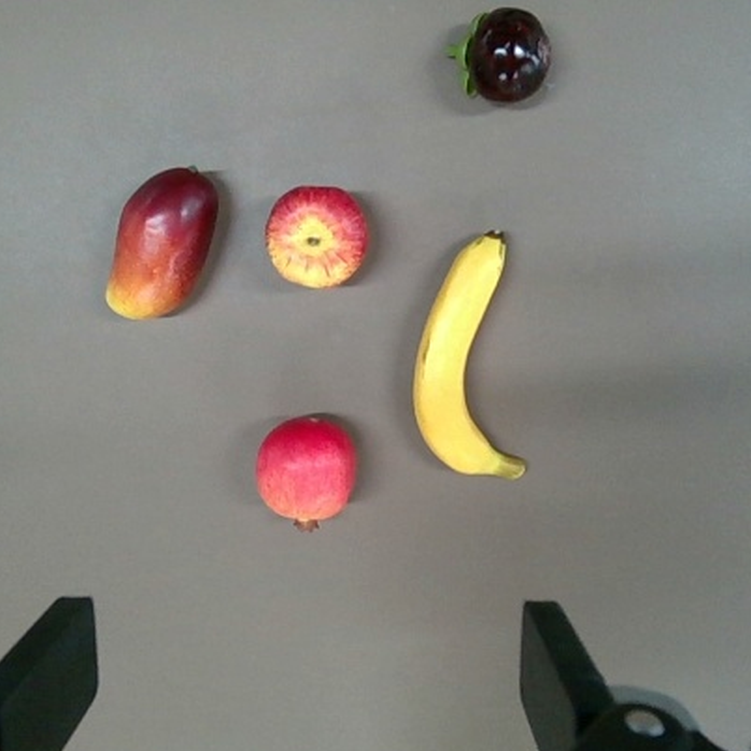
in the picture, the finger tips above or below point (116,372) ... below
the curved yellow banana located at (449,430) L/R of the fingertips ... right
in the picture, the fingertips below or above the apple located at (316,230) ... below
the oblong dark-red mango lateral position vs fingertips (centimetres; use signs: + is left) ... 12
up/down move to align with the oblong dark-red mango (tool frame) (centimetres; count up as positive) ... 13
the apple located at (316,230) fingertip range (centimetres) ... 37
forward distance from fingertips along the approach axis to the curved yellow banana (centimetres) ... 38
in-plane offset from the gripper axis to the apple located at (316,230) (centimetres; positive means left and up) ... 2, 12
